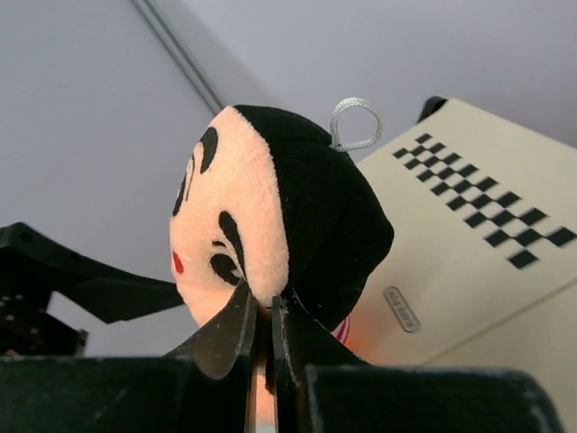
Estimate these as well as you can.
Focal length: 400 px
### Say the depth of the spot at (259, 302).
(A) 0.111 meters (B) 0.316 meters (C) 0.532 meters (D) 0.187 meters
(A)

### What depth does the camera see the spot at (282, 126) at?
(A) 0.417 meters (B) 0.750 meters (C) 0.231 meters (D) 0.129 meters
(D)

### How distant is the spot at (499, 201) from the spot at (282, 126)?
(A) 0.205 meters (B) 0.146 meters
(A)

